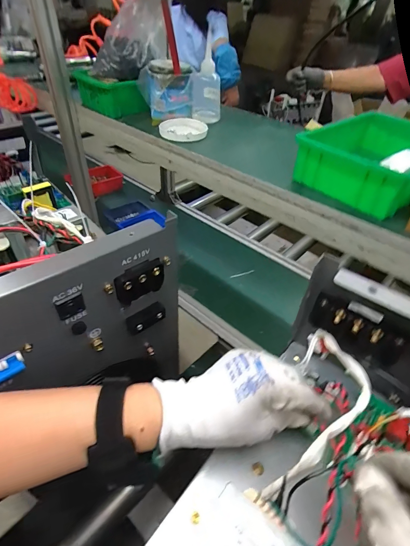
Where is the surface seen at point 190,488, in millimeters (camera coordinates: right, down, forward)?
(-13, 196, 290)

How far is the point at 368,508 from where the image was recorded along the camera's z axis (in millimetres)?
178

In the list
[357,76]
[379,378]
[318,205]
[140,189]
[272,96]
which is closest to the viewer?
[379,378]

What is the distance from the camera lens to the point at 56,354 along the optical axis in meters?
0.341

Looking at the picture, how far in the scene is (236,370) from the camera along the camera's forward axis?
27.2cm

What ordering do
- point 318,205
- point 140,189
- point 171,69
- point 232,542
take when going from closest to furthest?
point 232,542, point 318,205, point 171,69, point 140,189

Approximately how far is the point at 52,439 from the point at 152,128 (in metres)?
0.683

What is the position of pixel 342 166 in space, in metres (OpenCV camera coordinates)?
(0.202, -0.156, 0.467)

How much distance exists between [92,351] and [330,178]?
0.417 metres

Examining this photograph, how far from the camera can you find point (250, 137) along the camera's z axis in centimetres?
71.6

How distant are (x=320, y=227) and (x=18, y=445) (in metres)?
0.444

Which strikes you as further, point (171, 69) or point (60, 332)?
point (171, 69)

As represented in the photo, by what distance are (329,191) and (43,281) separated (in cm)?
42.6

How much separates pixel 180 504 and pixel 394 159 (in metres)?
0.543

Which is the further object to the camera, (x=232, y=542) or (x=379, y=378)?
(x=379, y=378)

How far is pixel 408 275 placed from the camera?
0.437 meters

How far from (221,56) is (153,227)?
1376mm

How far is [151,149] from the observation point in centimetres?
70.4

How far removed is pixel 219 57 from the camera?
4.496 ft

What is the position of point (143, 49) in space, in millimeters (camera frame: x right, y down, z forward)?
(-129, -468, 661)

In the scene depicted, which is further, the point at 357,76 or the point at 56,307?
the point at 357,76

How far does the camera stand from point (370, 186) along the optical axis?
16.99 inches

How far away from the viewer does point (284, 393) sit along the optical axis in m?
0.258
